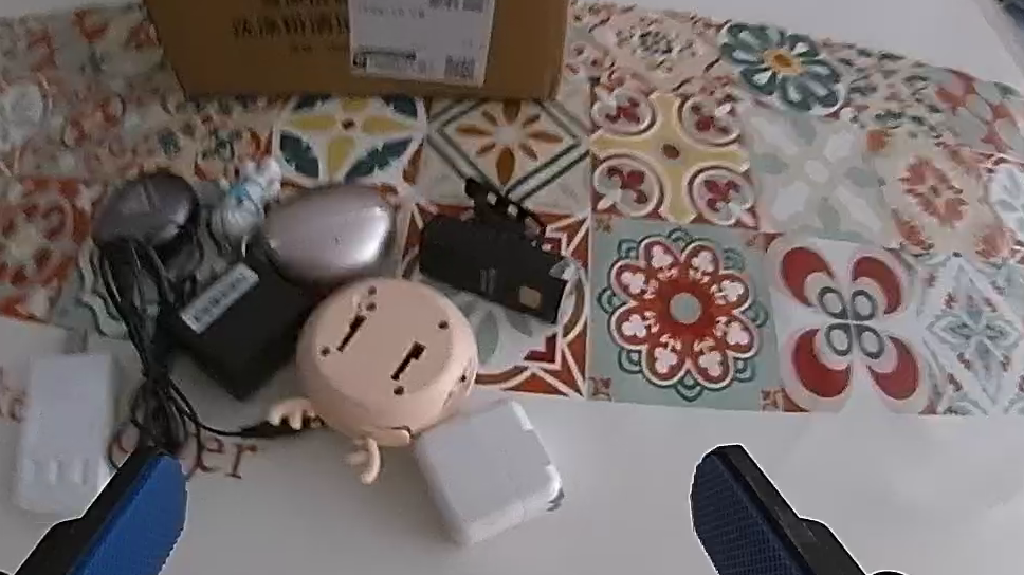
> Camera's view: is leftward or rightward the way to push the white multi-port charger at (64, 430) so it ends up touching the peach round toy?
rightward
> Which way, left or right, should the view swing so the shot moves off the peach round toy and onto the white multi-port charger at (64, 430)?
left
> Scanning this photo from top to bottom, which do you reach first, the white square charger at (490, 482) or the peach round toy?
the peach round toy
